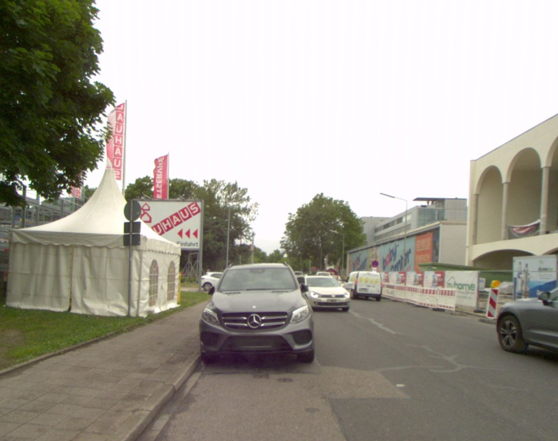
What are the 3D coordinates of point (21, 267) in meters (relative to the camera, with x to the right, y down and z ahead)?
(-7.49, 1.34, 10.57)

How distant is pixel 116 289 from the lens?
10.5 m

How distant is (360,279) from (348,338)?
14.4 metres

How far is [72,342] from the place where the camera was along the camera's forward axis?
279 inches

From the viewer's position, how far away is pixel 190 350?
7659 mm

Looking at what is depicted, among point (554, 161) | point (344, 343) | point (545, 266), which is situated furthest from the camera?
point (554, 161)

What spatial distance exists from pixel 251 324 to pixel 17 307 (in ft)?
28.0

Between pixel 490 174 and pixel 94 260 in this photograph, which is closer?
pixel 94 260

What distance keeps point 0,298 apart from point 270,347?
11221 mm

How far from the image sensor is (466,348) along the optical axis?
29.2 feet

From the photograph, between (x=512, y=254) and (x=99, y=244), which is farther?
(x=512, y=254)

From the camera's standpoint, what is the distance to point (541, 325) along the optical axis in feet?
23.4

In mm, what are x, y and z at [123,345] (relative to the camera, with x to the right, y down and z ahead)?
(-3301, 2623, 7679)

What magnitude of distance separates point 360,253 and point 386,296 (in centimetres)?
5226

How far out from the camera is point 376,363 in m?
6.95

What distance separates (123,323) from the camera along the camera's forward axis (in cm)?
990

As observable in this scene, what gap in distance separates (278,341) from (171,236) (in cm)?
1801

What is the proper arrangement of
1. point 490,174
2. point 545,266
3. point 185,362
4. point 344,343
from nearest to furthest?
1. point 185,362
2. point 344,343
3. point 545,266
4. point 490,174

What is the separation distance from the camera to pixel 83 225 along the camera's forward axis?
11278mm

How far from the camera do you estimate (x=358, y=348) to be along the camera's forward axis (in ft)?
27.5

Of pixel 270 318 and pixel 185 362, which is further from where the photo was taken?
pixel 185 362

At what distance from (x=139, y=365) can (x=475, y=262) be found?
3463 cm

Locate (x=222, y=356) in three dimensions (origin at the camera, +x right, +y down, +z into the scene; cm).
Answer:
(-89, 207, 572)
